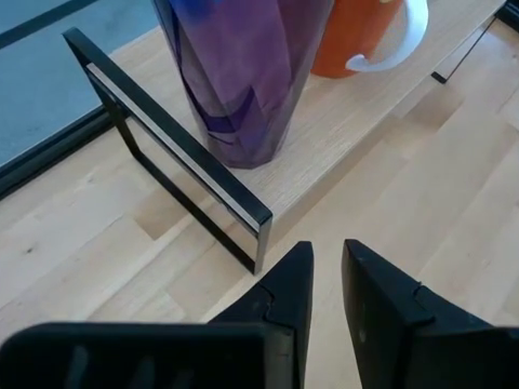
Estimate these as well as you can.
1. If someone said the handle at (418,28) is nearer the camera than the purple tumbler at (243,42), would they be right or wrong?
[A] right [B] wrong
B
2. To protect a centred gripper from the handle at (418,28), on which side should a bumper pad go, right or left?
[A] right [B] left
A
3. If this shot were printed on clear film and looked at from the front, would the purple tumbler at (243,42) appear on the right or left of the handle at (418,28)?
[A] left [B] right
A
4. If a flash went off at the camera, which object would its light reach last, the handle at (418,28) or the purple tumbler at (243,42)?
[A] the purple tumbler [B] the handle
B
